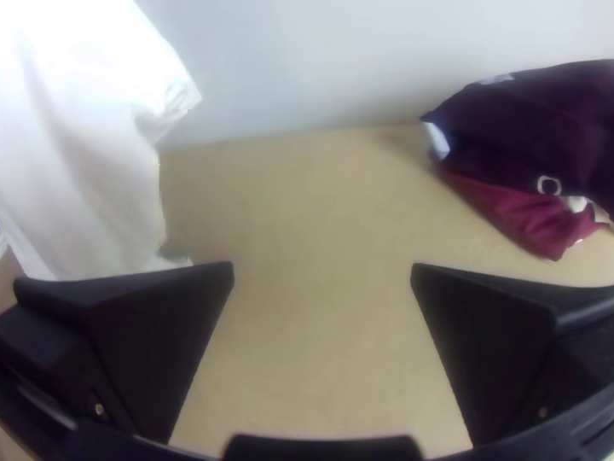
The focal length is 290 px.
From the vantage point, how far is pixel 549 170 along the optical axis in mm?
197

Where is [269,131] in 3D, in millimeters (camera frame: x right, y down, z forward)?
(-86, -217, 617)

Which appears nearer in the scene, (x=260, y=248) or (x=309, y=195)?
(x=260, y=248)

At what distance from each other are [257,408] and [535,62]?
688 mm

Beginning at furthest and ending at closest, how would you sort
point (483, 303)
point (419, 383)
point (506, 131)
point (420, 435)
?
point (506, 131) > point (419, 383) > point (420, 435) > point (483, 303)

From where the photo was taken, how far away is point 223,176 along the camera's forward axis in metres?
0.433

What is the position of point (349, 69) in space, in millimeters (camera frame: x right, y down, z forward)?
(77, -300, 486)

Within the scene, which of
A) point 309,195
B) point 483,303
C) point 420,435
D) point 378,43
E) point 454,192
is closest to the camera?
point 483,303

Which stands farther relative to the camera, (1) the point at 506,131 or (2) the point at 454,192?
(2) the point at 454,192

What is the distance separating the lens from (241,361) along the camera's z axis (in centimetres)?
21.8

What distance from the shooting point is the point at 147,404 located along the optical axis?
5.8 centimetres

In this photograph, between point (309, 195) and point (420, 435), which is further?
point (309, 195)

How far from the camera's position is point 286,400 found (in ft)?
0.619

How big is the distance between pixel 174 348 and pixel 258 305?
187mm

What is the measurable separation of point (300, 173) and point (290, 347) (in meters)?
0.241

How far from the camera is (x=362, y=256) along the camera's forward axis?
271mm

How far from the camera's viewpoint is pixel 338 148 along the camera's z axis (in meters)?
0.418

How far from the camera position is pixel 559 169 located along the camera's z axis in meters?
0.186

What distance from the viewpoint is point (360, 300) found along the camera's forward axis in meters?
0.238

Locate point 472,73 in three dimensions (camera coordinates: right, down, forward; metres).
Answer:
(0.316, -0.291, 0.434)

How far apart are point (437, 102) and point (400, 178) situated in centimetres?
28.3

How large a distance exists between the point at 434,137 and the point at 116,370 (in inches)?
13.29

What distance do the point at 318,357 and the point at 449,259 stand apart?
0.143 metres
